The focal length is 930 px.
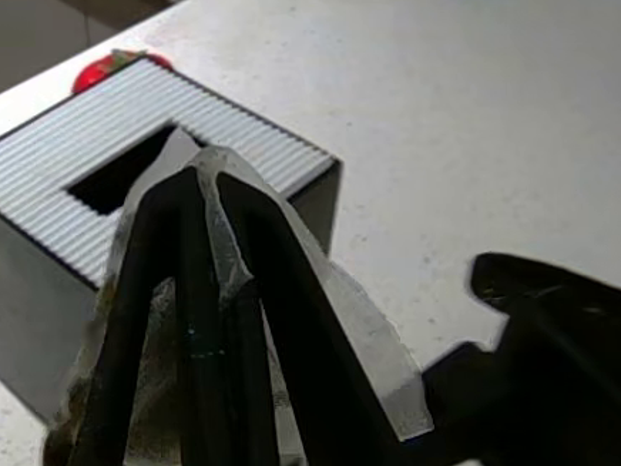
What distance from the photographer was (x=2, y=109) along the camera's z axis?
67.6cm

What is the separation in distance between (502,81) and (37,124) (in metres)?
0.410

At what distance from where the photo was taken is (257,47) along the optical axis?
2.477ft

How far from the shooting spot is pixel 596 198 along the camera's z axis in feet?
2.131

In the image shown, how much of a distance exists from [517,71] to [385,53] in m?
0.099

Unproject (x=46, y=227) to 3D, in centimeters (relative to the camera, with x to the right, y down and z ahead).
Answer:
(-11.2, -0.2, 38.3)

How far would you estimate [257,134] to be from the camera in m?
0.431

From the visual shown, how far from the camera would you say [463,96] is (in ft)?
2.363

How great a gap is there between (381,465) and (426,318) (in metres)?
0.479

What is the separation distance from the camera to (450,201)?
638 millimetres

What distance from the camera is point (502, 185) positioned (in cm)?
65.2

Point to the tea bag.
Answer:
[386,369]

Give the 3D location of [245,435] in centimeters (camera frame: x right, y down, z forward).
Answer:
(-0.6, 2.0, 9.0)

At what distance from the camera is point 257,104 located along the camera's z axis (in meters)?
0.702

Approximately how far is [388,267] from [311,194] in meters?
0.183
